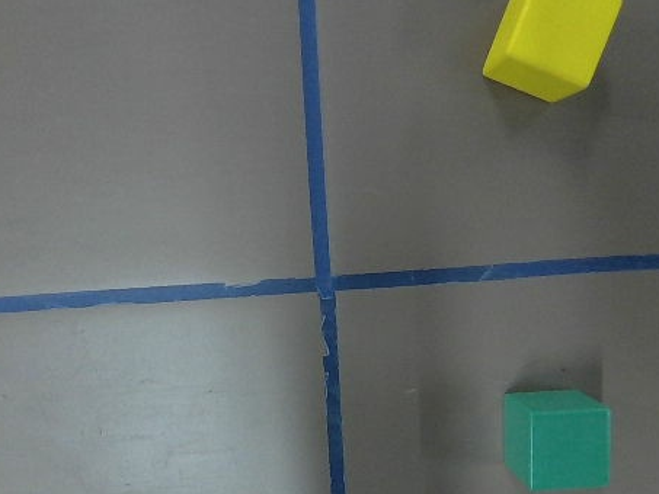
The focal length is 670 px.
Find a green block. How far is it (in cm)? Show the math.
Pixel: (557, 432)
Edges: (505, 440), (610, 440)
Size in pixels = 610 - 505 = 105 px
Real size ≈ 6.2 cm
Depth = focal length * real size / size in pixels = 670 * 6.2 / 105 = 39.6 cm
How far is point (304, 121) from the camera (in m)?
0.407
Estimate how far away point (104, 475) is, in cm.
44.1
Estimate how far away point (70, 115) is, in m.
0.400
